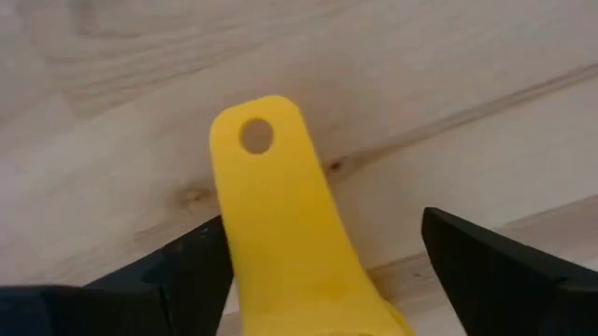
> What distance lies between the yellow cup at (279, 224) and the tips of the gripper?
28 millimeters.
